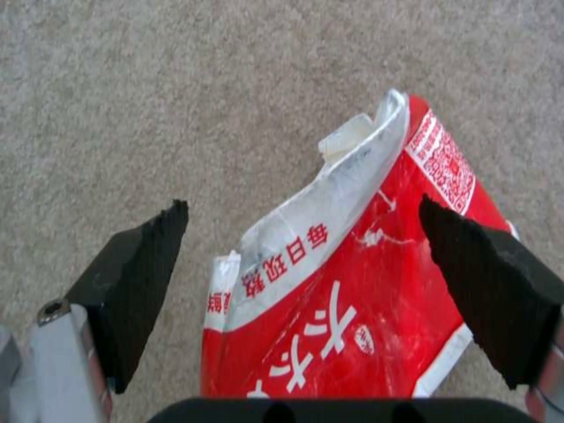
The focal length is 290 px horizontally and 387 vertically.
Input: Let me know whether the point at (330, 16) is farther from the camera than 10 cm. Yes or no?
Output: yes
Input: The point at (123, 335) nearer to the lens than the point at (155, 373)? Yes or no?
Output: yes
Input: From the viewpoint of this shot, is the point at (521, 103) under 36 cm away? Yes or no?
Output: yes
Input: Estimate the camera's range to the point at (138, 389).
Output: approx. 15.0 cm
